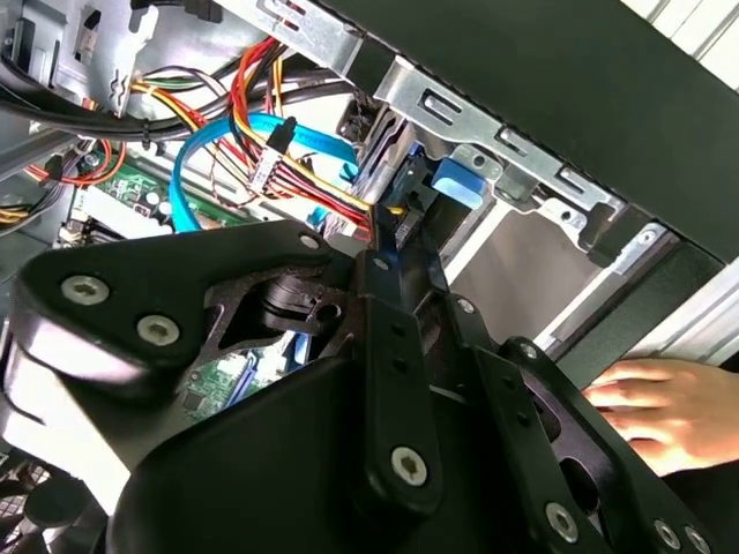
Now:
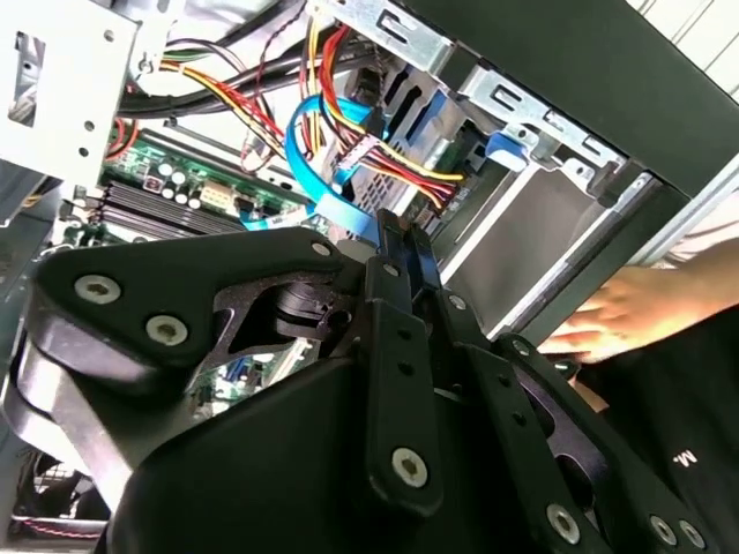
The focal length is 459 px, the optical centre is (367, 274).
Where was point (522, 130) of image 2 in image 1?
[479, 156]
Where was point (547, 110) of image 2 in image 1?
[500, 126]
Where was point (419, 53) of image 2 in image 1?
[317, 45]
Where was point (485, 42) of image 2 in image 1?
[397, 29]
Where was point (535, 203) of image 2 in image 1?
[539, 262]
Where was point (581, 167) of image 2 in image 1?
[567, 212]
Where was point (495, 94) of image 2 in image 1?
[425, 101]
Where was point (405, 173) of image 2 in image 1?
[331, 202]
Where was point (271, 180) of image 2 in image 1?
[265, 219]
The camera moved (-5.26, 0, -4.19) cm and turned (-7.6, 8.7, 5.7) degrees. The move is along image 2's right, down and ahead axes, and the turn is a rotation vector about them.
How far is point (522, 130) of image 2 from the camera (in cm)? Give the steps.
In image 1: (479, 156)
Lens distortion: small
With the camera's turn undone = (479, 156) rotated by (7.6, -8.7, -5.7) degrees = (395, 85)
Disparity in x = 395 - 522 = -127 px
Pixels from centre = 395 - 367 = 28 px
Depth = (focal length * move right - pixels from centre * move ahead) / disparity = (459 * (-5.26) - 28 * (-4.19)) / (-127) = (-2414.34 - (-117.32)) / (-127) = -2297.02 / (-127) = 18.1 cm
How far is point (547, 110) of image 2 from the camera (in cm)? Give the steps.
In image 1: (500, 126)
Lens distortion: small
With the camera's turn undone = (500, 126) rotated by (7.6, -8.7, -5.7) degrees = (414, 51)
Disparity in x = 414 - 547 = -133 px
Pixels from centre = 414 - 367 = 47 px
Depth = (focal length * move right - pixels from centre * move ahead) / disparity = (459 * (-5.26) - 47 * (-4.19)) / (-133) = (-2414.34 - (-196.93)) / (-133) = -2217.41 / (-133) = 16.7 cm
